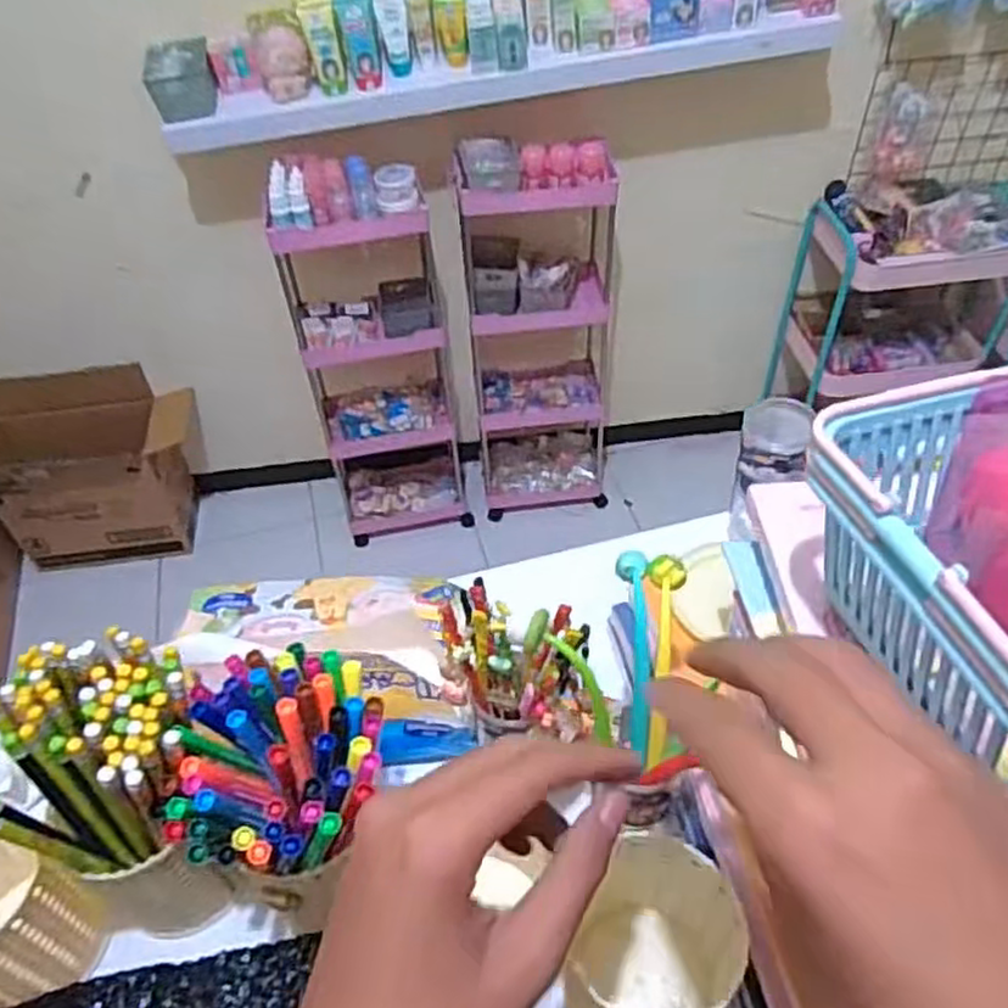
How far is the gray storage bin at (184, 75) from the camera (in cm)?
146.1
